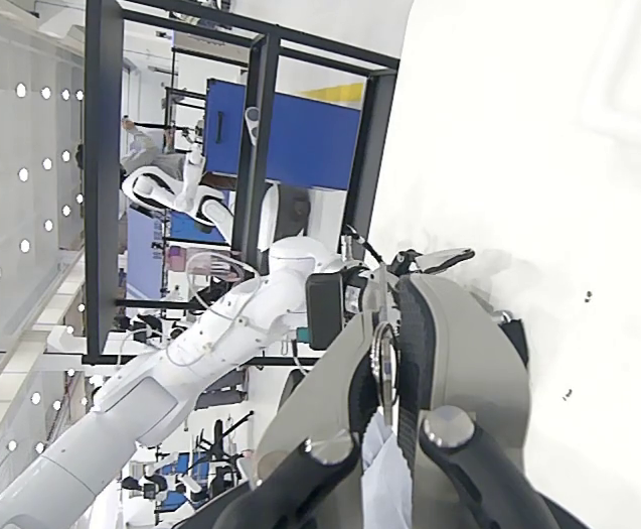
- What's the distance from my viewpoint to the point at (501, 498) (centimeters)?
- It's about 6.7 cm away.
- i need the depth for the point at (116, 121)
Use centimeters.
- 117.7 cm or so.
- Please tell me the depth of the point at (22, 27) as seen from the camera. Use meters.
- The point at (22, 27) sits about 5.970 m away.
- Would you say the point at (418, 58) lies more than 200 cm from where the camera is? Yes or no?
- no
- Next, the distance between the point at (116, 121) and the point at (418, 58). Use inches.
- About 30.5 in, straight-line.
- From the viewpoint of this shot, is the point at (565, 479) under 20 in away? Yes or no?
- yes
